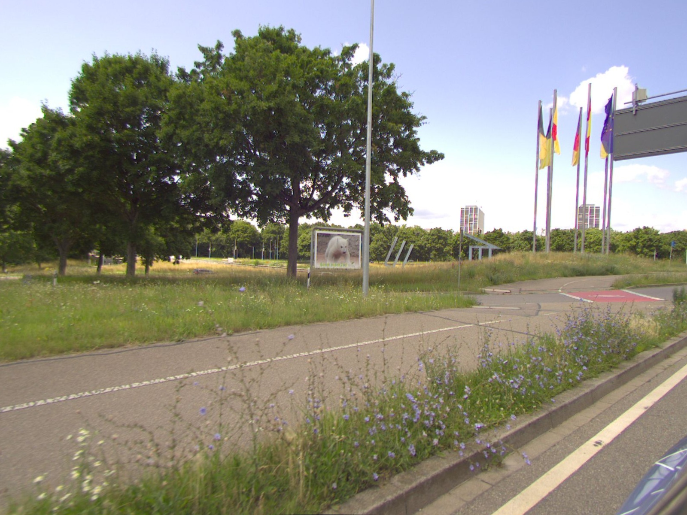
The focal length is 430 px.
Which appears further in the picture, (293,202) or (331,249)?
(331,249)

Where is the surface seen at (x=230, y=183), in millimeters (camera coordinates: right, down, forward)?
(-5747, -3586, 21368)

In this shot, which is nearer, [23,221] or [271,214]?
[271,214]

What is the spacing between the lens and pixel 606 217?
174 feet

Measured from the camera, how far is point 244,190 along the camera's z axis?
21200 mm

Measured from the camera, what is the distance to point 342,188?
923 inches

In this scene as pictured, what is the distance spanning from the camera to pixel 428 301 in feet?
34.5

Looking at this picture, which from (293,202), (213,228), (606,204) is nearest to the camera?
(293,202)

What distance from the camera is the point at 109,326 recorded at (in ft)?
20.1

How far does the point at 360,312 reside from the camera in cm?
825

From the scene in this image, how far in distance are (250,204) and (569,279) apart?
20.0 m

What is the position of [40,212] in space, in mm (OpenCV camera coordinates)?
(-23112, -3329, 31576)

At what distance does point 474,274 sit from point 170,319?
72.6ft

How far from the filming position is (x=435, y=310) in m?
9.45

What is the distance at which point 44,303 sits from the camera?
852 centimetres

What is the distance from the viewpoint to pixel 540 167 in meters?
54.6

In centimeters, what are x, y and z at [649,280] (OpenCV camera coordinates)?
(1758, 125, 2524)

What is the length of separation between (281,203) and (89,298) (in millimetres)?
13749

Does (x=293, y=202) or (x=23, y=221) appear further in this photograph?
(x=23, y=221)

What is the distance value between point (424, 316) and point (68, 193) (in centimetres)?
2551

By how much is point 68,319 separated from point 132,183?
69.8ft

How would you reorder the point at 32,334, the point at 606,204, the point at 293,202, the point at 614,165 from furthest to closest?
the point at 606,204, the point at 614,165, the point at 293,202, the point at 32,334

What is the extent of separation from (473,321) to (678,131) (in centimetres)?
935
